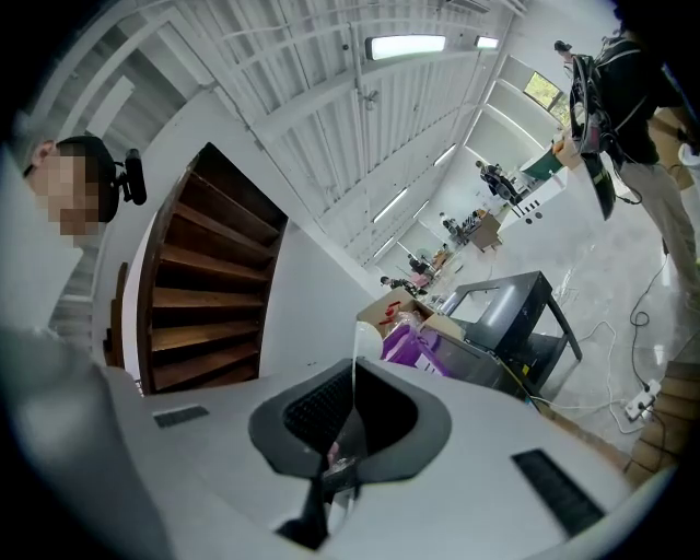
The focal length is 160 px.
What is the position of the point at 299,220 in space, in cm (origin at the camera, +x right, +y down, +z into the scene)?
(-66.6, -68.9, 186.1)

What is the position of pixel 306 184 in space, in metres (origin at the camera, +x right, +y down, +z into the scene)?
(-0.590, -1.153, 1.831)

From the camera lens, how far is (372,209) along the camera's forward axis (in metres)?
3.730

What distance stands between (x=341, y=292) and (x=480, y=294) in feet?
4.270

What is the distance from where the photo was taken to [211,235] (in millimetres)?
973

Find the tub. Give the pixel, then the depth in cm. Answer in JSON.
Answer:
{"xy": [407, 345], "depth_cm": 34.1}

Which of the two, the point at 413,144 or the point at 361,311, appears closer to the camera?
the point at 361,311

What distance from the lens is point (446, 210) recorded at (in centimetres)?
471.7

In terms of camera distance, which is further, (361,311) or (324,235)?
(324,235)

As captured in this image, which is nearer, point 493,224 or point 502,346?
point 502,346

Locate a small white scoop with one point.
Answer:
(366, 334)

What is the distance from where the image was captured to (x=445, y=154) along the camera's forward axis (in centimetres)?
370.6

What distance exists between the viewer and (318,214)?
8.185ft

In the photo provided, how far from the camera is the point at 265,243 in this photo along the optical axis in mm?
1713

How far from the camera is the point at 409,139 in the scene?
2559 mm

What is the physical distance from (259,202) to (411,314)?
1686 millimetres

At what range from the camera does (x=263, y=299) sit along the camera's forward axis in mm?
1730

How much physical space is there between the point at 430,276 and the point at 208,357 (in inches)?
219.28

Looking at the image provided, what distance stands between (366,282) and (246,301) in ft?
4.471
